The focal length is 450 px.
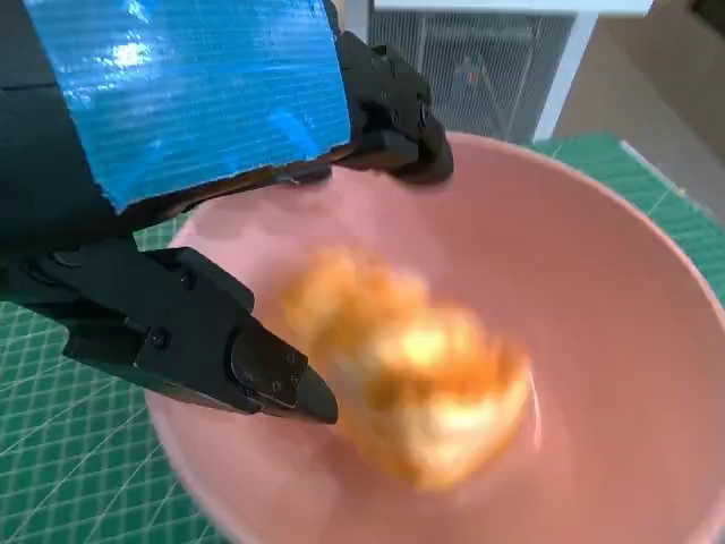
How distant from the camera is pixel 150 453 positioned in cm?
20.7

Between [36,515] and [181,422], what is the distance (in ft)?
0.409

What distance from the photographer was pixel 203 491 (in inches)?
4.32

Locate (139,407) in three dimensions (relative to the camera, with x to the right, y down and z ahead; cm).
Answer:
(-11.1, 6.7, 22.2)

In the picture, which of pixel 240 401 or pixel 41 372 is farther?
pixel 41 372

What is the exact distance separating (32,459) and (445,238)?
0.718 feet

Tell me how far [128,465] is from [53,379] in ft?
0.226

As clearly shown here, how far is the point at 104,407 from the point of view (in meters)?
0.221

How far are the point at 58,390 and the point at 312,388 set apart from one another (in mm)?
188

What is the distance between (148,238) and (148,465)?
0.516 ft

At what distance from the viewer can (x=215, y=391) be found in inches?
3.41

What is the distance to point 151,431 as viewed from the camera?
214mm

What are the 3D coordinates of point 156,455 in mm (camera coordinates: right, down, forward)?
(-96, 84, 207)

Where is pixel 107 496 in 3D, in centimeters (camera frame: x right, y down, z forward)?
(-11.2, 9.8, 19.3)

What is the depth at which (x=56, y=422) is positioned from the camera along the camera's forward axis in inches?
8.47

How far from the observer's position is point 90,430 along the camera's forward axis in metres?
0.213

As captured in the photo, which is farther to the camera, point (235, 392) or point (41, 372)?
point (41, 372)

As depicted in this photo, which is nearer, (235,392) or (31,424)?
(235,392)

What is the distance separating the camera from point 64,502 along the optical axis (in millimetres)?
191

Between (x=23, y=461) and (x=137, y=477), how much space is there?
55 millimetres

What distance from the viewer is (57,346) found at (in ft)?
0.800
